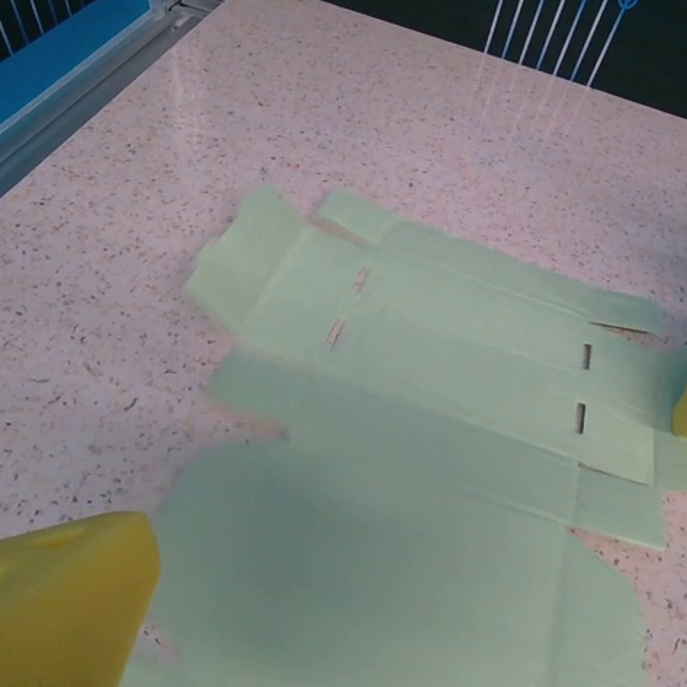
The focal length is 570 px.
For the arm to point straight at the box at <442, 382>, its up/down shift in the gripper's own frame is 4 inches down.
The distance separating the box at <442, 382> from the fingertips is 9 inches.
